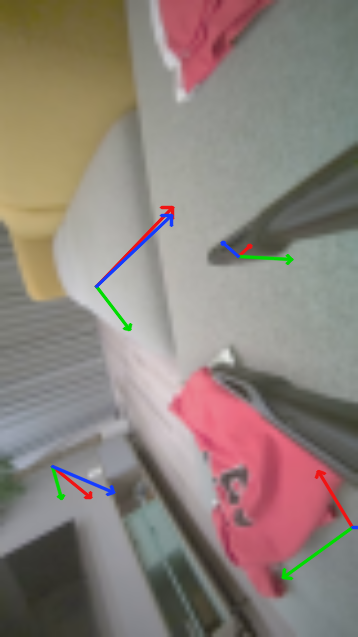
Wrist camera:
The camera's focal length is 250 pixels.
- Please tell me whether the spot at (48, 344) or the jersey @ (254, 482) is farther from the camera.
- the spot at (48, 344)
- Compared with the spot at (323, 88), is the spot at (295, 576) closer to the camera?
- nope
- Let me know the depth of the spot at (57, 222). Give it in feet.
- 5.2 ft
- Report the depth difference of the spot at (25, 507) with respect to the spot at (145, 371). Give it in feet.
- 1.5 ft
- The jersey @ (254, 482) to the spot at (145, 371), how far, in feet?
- 6.0 ft
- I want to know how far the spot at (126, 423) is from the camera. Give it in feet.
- 10.2 ft
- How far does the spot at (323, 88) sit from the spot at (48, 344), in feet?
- 12.3 ft
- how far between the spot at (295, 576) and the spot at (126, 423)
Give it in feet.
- 10.5 ft
